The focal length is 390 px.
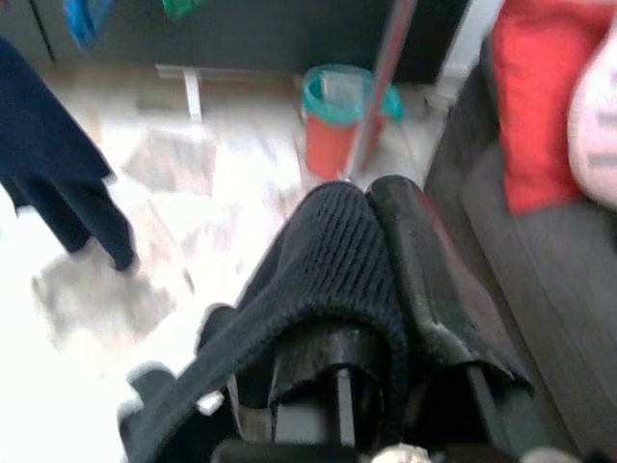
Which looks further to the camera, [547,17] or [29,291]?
[29,291]

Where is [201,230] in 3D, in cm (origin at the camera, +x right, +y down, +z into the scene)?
(-28.5, 1.8, 101.7)

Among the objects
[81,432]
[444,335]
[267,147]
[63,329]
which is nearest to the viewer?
[444,335]

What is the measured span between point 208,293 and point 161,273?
12.6cm

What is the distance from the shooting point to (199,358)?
8.8cm

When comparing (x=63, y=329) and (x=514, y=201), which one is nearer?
(x=514, y=201)

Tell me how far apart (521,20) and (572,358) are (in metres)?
0.521

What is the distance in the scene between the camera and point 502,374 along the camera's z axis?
7.2cm

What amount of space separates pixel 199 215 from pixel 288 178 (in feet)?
0.965

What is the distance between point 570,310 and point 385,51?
457mm

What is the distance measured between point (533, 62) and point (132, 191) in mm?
967

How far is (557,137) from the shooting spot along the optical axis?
601mm

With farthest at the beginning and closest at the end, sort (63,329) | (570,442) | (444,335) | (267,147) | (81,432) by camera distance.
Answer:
(267,147)
(63,329)
(81,432)
(570,442)
(444,335)

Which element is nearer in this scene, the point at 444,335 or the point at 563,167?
the point at 444,335

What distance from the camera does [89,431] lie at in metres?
0.694

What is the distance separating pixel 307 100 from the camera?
40.63 inches

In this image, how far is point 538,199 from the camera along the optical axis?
643 mm

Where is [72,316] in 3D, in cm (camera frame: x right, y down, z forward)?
(-50.5, 19.9, 82.5)

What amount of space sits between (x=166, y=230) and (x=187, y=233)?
0.055 meters

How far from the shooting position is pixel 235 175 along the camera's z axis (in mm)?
1172

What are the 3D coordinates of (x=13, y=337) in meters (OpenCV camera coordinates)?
(-0.601, 0.230, 0.784)

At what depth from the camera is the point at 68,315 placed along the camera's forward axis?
32.49 inches

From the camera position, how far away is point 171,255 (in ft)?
3.138
